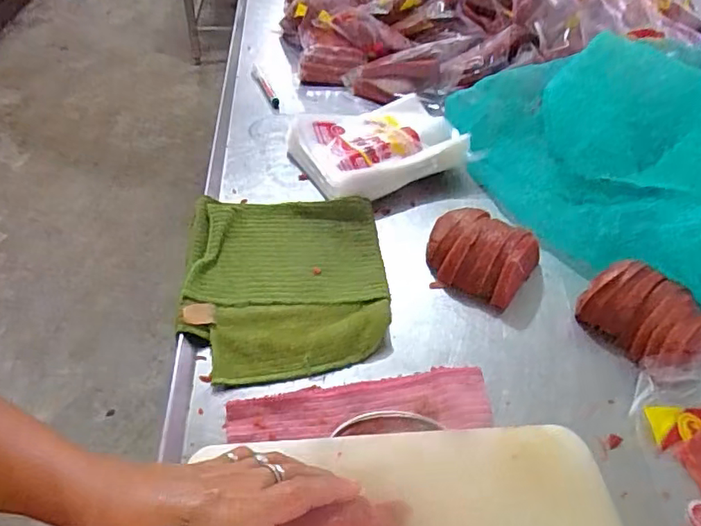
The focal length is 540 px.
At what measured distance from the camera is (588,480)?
1.305 feet

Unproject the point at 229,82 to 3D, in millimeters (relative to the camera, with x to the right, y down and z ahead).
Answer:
(-215, -320, 947)

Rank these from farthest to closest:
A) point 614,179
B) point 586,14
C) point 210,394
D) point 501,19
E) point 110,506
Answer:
1. point 501,19
2. point 586,14
3. point 614,179
4. point 210,394
5. point 110,506

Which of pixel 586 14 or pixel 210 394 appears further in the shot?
pixel 586 14

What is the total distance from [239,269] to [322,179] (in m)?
0.161

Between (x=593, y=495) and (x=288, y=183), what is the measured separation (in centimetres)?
46.1

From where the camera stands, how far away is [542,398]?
18.56 inches

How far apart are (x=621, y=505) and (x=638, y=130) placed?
0.407 metres

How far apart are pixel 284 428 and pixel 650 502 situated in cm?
27.7

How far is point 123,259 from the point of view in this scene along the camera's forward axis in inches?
66.84

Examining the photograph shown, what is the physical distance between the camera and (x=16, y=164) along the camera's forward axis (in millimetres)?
2032

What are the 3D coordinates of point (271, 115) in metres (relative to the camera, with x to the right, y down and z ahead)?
(-0.119, -0.220, 0.799)

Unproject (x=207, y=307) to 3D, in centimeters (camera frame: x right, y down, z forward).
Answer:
(-13.7, 4.2, 50.7)

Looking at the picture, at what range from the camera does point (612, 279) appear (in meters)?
0.514

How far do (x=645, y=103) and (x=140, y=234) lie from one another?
155.5cm

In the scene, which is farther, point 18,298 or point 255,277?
point 18,298

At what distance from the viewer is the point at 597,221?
0.590m

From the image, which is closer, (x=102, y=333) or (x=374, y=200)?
(x=374, y=200)

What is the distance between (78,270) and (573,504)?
164.4cm

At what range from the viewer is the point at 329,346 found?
48.6cm

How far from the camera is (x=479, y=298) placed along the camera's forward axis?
0.548 m

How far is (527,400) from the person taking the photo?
1.533 ft

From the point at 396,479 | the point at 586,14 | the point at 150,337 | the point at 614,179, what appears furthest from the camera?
the point at 150,337
